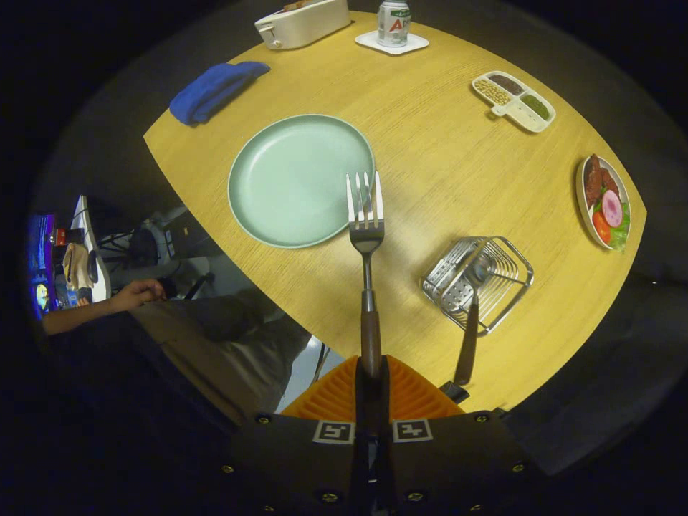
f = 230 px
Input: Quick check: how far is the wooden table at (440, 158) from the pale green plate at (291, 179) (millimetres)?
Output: 212 millimetres
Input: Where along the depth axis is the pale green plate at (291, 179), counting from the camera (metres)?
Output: 0.307 metres
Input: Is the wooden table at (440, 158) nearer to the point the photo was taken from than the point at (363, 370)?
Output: no
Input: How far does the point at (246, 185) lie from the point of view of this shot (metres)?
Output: 0.310 metres
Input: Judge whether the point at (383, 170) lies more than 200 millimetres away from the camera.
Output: yes
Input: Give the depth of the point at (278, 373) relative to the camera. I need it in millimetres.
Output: 395 millimetres
